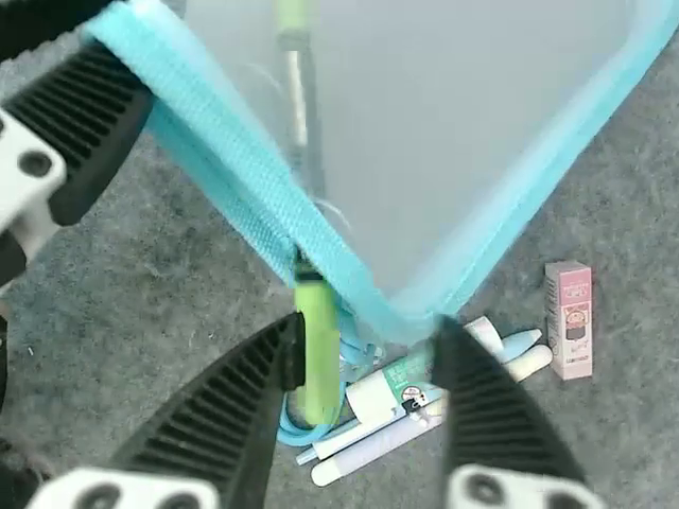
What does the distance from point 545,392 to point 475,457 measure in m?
0.202

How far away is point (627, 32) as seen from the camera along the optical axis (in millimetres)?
223

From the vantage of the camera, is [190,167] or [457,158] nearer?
[190,167]

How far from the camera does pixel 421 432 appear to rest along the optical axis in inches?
10.16

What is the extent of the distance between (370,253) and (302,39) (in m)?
0.103

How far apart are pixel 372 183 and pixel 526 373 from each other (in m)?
0.130

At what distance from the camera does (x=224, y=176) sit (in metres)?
0.153

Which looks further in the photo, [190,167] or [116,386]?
[116,386]

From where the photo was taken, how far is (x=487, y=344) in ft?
0.802

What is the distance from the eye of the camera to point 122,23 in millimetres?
130

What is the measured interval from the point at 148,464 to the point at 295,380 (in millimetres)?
44

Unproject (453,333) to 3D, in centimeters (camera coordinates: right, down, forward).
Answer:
(2.7, 2.0, 12.3)

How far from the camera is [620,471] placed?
0.275 metres

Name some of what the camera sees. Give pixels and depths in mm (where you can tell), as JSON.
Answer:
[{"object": "green pen", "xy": [315, 355]}, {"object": "pink box", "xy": [568, 319], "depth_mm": 240}]

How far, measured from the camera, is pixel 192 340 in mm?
247

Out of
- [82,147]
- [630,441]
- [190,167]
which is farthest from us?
[630,441]

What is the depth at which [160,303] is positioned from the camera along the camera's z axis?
9.51 inches

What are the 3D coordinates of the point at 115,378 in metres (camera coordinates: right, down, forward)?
(-0.122, 0.064, 0.249)
